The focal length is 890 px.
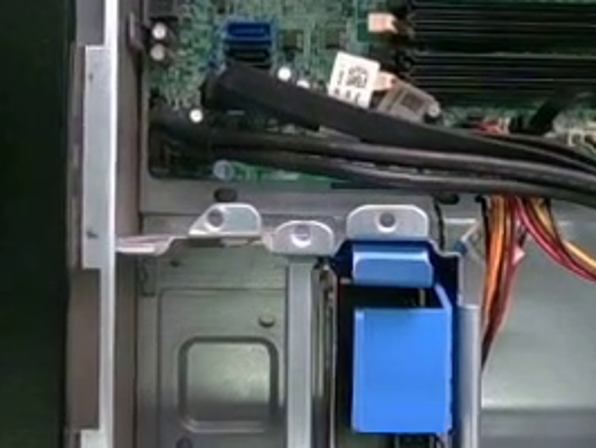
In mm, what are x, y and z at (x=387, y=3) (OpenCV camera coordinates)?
(31, -77, 308)

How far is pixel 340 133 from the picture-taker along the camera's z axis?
26.1 centimetres

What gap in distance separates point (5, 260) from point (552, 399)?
0.237m

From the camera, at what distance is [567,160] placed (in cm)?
26.8

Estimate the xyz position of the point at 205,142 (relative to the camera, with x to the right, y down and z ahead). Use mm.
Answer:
(-29, -26, 284)

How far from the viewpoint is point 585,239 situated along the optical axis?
341mm

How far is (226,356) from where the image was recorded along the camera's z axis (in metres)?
0.340

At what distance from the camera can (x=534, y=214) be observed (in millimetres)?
268

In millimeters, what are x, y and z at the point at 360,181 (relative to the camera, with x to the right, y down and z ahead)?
(18, -13, 259)

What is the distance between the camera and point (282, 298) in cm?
33.8

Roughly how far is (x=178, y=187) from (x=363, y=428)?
16.9cm

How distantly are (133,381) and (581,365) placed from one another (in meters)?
0.171

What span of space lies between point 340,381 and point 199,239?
4.3cm

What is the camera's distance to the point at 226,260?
1.110ft

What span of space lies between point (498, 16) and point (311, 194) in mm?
95

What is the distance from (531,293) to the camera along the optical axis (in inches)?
13.44

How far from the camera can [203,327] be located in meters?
0.340

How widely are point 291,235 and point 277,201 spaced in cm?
15.0
